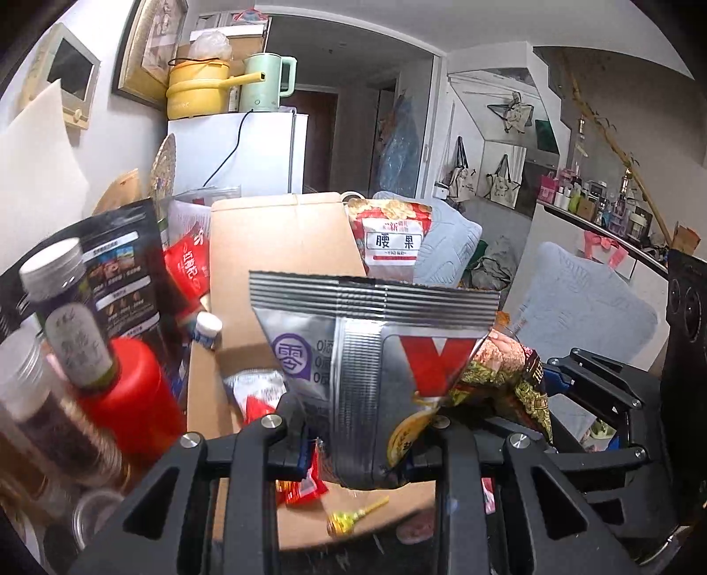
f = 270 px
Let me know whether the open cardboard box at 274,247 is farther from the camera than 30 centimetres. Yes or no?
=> Yes
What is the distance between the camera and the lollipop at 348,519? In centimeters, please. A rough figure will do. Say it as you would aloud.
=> Twenty-one centimetres
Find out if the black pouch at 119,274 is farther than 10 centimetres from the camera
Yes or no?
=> Yes
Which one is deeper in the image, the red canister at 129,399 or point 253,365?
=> Point 253,365
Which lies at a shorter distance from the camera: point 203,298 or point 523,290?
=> Point 203,298
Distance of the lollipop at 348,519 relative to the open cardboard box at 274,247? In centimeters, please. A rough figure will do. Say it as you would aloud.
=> Thirty-seven centimetres
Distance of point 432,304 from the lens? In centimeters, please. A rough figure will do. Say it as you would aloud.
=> Six centimetres
